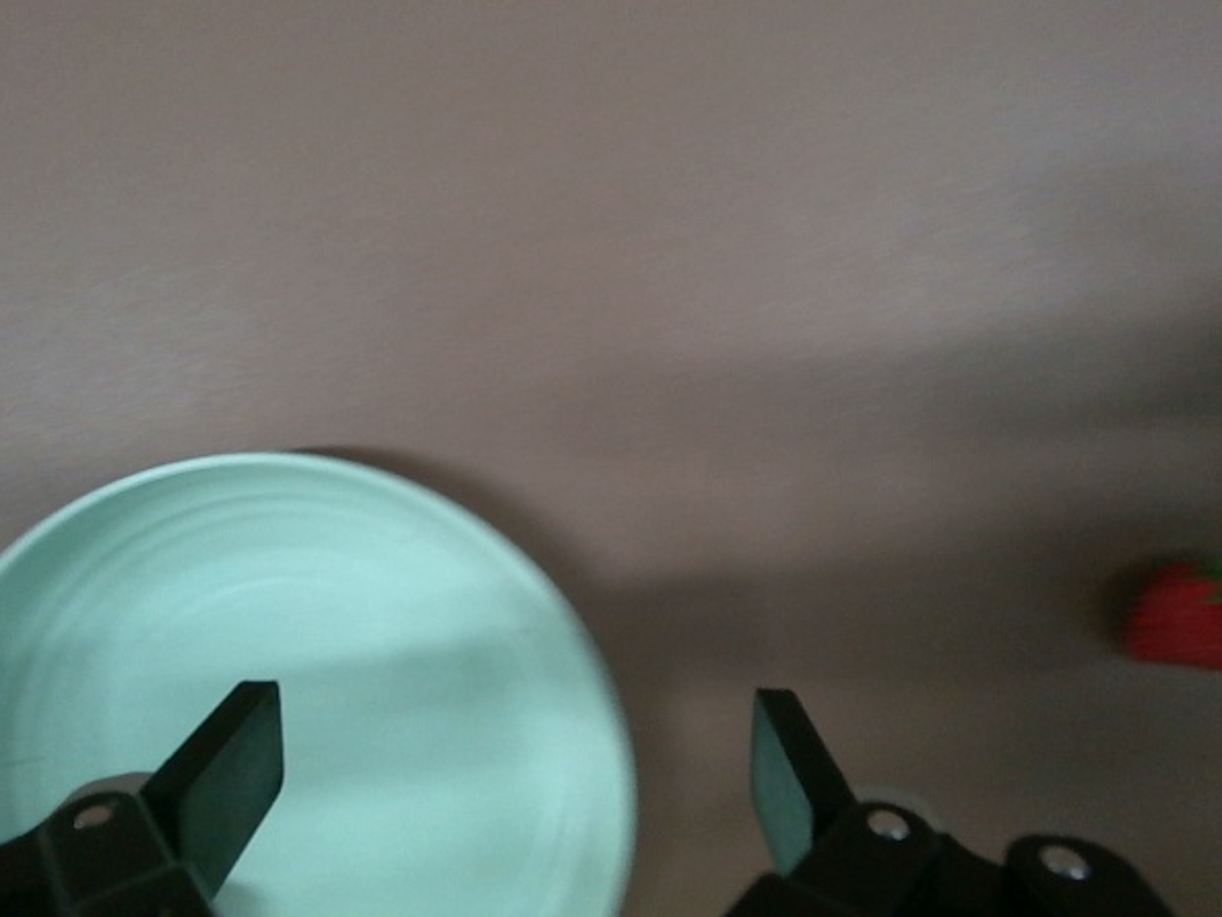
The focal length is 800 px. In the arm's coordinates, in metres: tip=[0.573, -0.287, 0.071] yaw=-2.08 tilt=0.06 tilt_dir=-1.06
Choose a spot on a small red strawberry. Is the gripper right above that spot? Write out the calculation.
Small red strawberry: at (1173, 626)
Spot straight below the gripper: (525, 641)
Offset right in the image ≈ 0.185 m
Offset up in the image ≈ 0.000 m
Image right, in the arm's axes = (cos(yaw), sin(yaw)) = (cos(-2.08), sin(-2.08)) = (-0.487, -0.873)
Image up, in the arm's axes = (-sin(yaw), cos(yaw)) = (0.873, -0.487)
Move = offset right * image right + offset up * image up = 0.185 * (-0.487, -0.873) + 0.000 * (0.873, -0.487) = (-0.090, -0.162) m
New position = tip + move = (0.573, -0.287) + (-0.090, -0.162) = (0.483, -0.449) m
Length of the move = sqrt((-0.090)^2 + (-0.162)^2) = 0.185 m
Lined up (within 0.02 m)? 0.185 >= 0.02, so no
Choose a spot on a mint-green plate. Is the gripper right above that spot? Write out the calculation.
Mint-green plate: at (463, 777)
Spot straight below the gripper: (525, 641)
Offset right in the image ≈ -0.020 m
Offset up in the image ≈ -0.043 m
Image right, in the arm's axes = (cos(yaw), sin(yaw)) = (cos(-2.08), sin(-2.08)) = (-0.487, -0.873)
Image up, in the arm's axes = (-sin(yaw), cos(yaw)) = (0.873, -0.487)
Move = offset right * image right + offset up * image up = -0.020 * (-0.487, -0.873) + (-0.043) * (0.873, -0.487) = (-0.028, 0.038) m
New position = tip + move = (0.573, -0.287) + (-0.028, 0.038) = (0.545, -0.249) m
Length of the move = sqrt((-0.028)^2 + 0.038^2) = 0.047 m
Lined up (within 0.02 m)? 0.047 >= 0.02, so no
